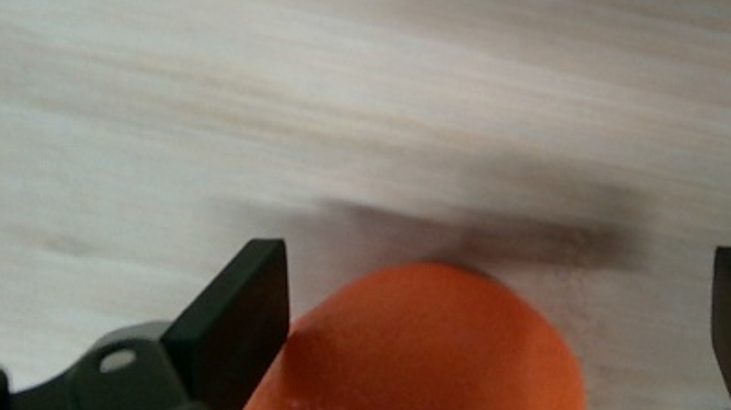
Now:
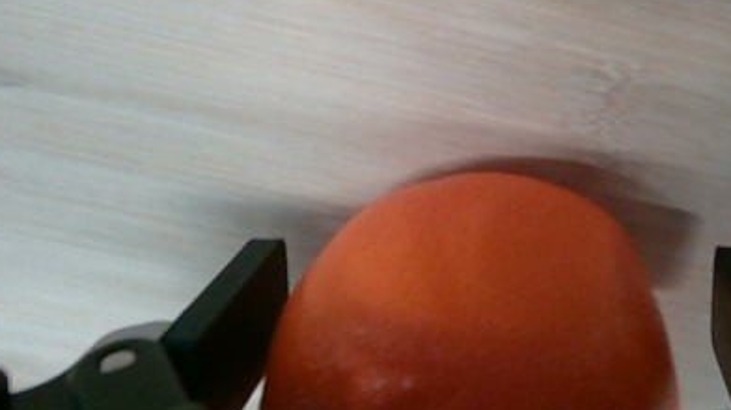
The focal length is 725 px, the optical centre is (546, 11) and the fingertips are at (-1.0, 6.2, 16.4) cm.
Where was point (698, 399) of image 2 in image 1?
out of view
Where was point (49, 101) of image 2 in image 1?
[111, 267]
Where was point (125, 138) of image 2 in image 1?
[172, 298]
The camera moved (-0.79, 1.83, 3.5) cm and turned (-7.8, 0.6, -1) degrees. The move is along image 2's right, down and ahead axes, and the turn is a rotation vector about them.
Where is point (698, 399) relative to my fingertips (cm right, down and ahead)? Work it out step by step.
In image 1: out of view, so can't triangulate
Depth by eye ≈ 17.2 cm
Right of the camera = (x - centre x) × depth / focal length = (698 - 546) × 17.2 / 725 = 3.6 cm
Down from the camera = (y - centre y) × depth / focal length = (399 - 11) × 17.2 / 725 = 9.2 cm
From the fingertips = (right, down, depth) - fingertips = (3.6, 9.2, 17.2) - (-1.0, 6.2, 16.4) = (4.6, 3.0, 0.8) cm
Between the fingers? no
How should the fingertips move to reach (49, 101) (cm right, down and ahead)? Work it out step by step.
In image 1: (111, 267)
Lens distortion: small
Without the rotation = (111, 267) rotated by (7.8, -0.6, 1) degrees = (113, 154)
Disparity in x = 113 - 49 = 64 px
Pixels from centre = 113 - 546 = -433 px
Depth = (focal length × move right - pixels from centre × move ahead) / disparity = (725 × (-0.79) - (-433) × 3.5) / 64 = (-572.75 - (-1515.5)) / 64 = 942.75 / 64 = 14.7 cm
Right of the camera ≈ -10.2 cm
Down from the camera ≈ 1.9 cm
From the fingertips = (right, down, depth) - fingertips = (-10.2, 1.9, 14.7) - (-1.0, 6.2, 16.4) = (-9.2, -4.3, -1.7) cm
Between the fingers? no
